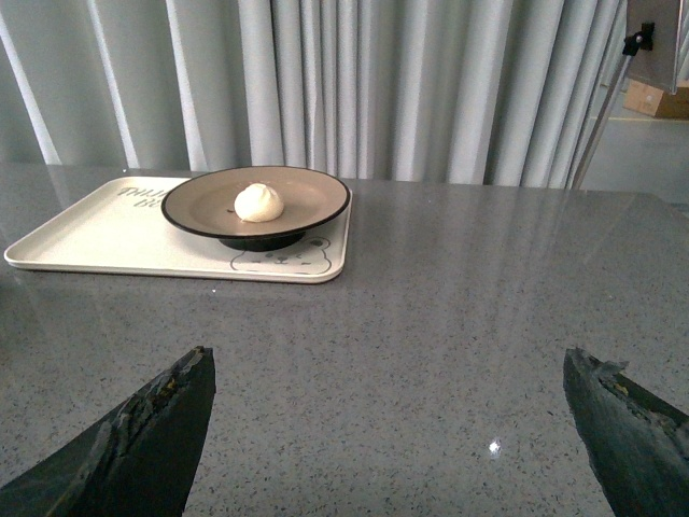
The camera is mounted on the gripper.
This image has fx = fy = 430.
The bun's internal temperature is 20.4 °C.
how far away is the bun located at [258, 203] from the spot at pixel [264, 419]
(Unit: millimeters)
276 mm

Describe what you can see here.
A small cream-coloured bun sits on a brown, dark-rimmed dish on a cream tray, on a speckled grey table in front of pale grey curtains, with your two dark gripper fingers at the bottom edges.

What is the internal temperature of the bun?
20.4 °C

At what distance from the camera does the bun located at [258, 203] appear? (Unit: millimeters)
501 mm

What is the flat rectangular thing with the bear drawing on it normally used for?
It's a tray, normally used for carrying or serving food and dishes.

How far is the spot at pixel [122, 148] located from the spot at pixel [303, 493]? (Unit: millimeters)
721 mm

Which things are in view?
A bun, a brown dish, a cream tray, a speckled grey table, grey curtains, a cardboard box, a metal pole with a panel, and your gripper fingers.

I want the one farther from the camera, the spot at pixel [71, 248] or the spot at pixel [283, 169].
the spot at pixel [283, 169]

